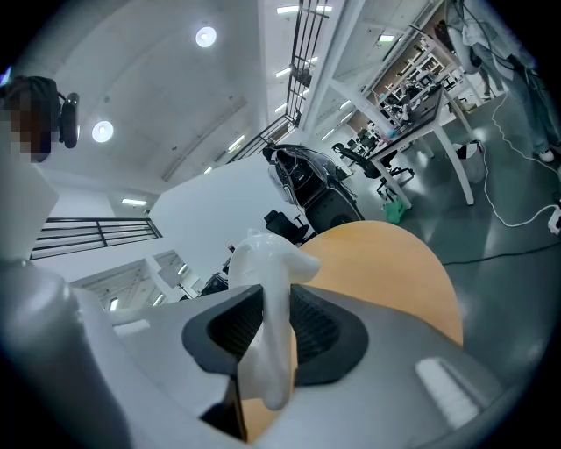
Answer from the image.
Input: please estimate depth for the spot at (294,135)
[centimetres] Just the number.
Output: 390
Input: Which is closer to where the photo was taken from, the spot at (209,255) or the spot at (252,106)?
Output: spot at (209,255)
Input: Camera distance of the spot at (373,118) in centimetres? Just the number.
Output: 190
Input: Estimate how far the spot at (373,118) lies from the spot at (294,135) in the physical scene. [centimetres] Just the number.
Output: 257
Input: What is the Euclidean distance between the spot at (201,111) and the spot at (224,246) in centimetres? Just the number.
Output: 440
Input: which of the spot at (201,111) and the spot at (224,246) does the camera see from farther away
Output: spot at (201,111)
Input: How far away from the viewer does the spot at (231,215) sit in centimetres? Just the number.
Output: 269
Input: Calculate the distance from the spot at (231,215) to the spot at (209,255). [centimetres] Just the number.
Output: 104
